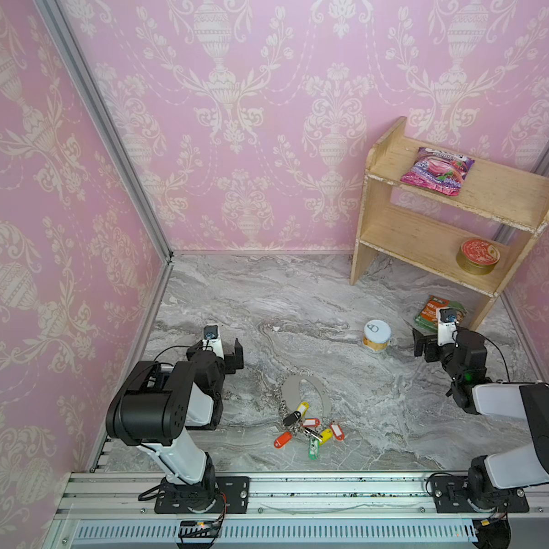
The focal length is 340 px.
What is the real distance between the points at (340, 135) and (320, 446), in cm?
81.4
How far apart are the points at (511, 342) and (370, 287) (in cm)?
44.5
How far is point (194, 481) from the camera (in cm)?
62.8
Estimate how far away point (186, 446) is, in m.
0.593
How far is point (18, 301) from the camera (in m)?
0.652
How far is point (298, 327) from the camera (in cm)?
103.4
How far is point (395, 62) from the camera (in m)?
0.803
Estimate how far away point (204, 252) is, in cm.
126.4
